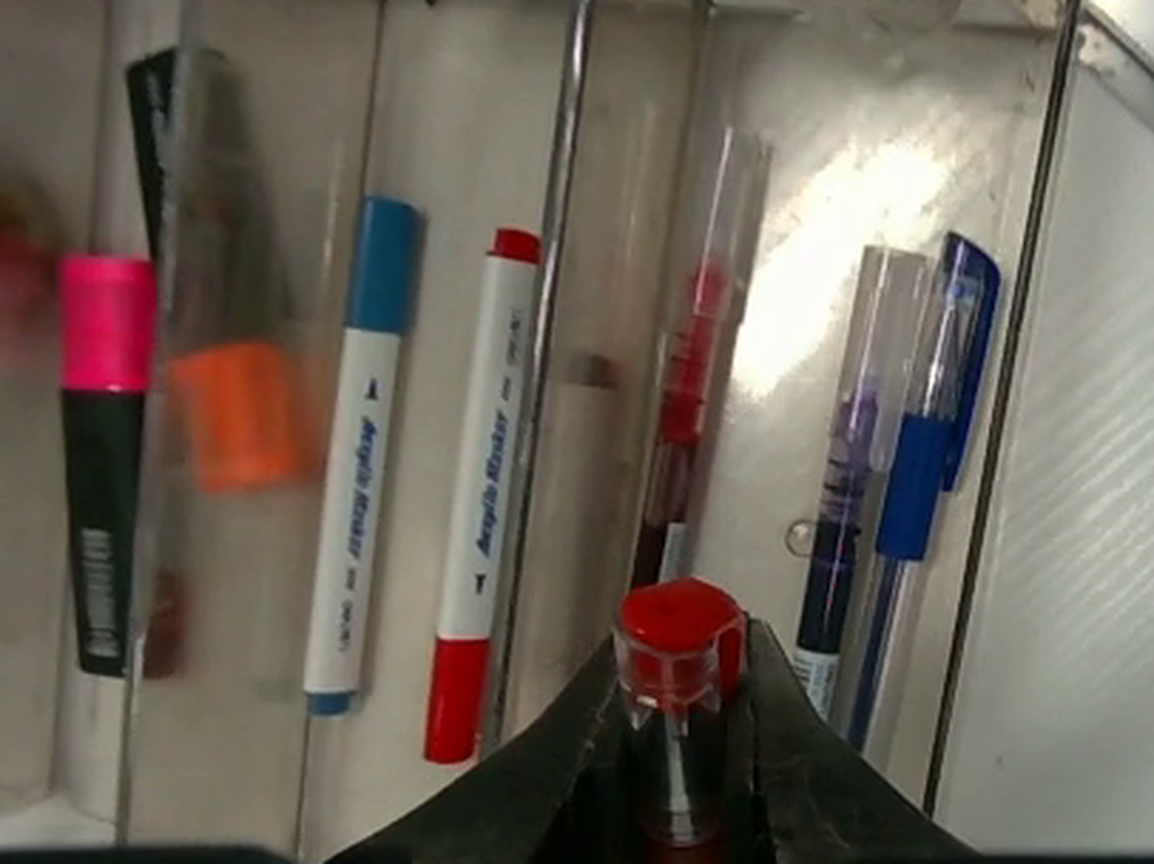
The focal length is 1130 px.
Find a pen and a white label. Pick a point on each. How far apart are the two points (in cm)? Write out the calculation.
Pen: pixel (379, 294), depth ≈ 26.0 cm
White label: pixel (507, 299), depth ≈ 25.3 cm
Offset in the image plane ≈ 3.1 cm
Depth offset = 26.0 - 25.3 = 0.7 cm
Straight-line distance = sqrt(offset in the image plane^2 + depth offset^2) = sqrt(3.1^2 + 0.7^2) = 3.2 cm
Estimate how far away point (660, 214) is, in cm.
24.2
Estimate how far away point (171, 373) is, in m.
0.27
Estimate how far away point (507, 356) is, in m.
0.25
